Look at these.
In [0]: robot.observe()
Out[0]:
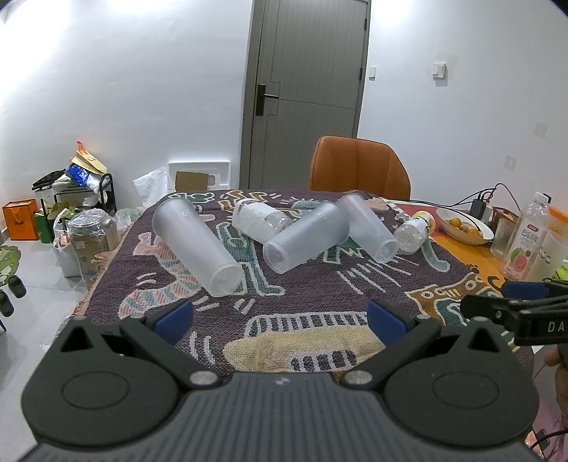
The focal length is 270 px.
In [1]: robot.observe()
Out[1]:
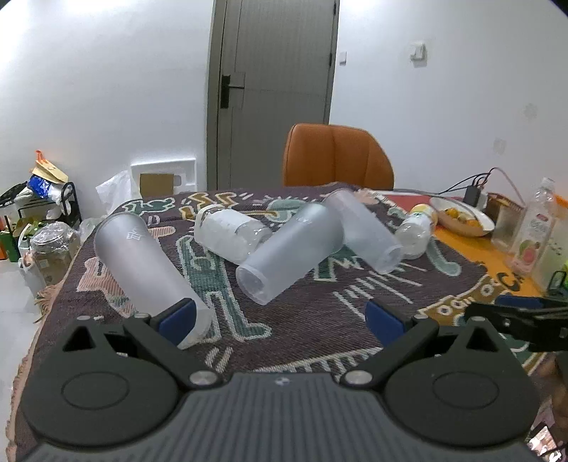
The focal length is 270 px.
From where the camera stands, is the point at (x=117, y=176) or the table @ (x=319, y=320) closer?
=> the table @ (x=319, y=320)
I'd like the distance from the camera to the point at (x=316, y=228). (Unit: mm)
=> 343 mm
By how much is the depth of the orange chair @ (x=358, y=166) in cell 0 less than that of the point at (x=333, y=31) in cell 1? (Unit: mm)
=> 417 mm
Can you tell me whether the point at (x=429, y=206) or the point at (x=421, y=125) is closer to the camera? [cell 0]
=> the point at (x=429, y=206)
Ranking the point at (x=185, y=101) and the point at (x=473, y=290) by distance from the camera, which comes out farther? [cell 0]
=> the point at (x=185, y=101)
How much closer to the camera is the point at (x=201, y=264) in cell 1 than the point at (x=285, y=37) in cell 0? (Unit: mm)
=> 1080 mm
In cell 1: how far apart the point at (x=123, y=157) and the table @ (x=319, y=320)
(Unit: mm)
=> 1701 mm
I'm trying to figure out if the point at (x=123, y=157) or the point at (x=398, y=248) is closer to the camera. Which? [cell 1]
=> the point at (x=398, y=248)
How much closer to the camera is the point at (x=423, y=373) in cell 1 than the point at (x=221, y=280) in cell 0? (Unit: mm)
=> 281 mm
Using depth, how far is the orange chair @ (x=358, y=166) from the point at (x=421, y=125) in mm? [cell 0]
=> 554 mm
